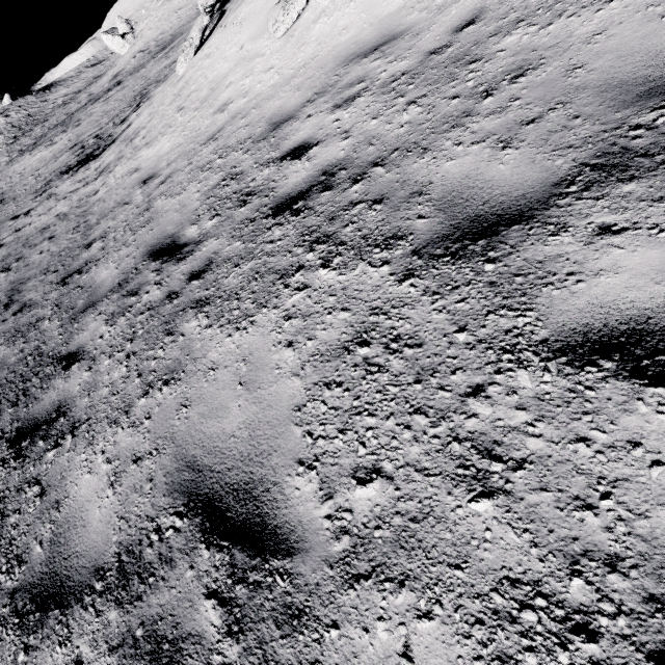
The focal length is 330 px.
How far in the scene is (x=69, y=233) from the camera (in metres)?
8.92

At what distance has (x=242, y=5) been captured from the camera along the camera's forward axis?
27.5 ft

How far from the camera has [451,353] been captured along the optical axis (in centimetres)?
195

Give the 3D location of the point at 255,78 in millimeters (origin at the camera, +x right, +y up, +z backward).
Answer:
(-1549, 5083, -6652)

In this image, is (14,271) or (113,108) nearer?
(14,271)

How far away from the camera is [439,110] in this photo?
3.21 metres

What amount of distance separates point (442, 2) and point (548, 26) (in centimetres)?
197

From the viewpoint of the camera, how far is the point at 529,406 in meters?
1.64

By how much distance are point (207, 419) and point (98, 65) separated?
250ft

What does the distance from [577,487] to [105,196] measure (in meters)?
11.6

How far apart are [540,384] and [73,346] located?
18.5 ft

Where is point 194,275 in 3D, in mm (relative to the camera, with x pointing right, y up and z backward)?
(-1647, 678, -3979)

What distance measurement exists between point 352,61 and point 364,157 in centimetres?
242

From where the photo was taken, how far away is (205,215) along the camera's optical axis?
15.8ft

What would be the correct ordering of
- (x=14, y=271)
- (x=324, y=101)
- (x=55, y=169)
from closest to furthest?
1. (x=324, y=101)
2. (x=14, y=271)
3. (x=55, y=169)

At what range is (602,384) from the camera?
60.9 inches

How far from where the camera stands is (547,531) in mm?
1392

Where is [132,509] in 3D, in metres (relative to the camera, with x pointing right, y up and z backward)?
(-1.51, -1.34, -2.51)

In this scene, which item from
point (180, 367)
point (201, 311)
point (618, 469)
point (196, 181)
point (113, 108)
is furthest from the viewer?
point (113, 108)

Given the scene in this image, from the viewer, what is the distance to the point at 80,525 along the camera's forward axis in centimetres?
269

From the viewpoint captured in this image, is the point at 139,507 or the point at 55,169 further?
the point at 55,169

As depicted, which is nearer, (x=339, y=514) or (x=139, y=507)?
(x=339, y=514)

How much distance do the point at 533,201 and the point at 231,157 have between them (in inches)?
188
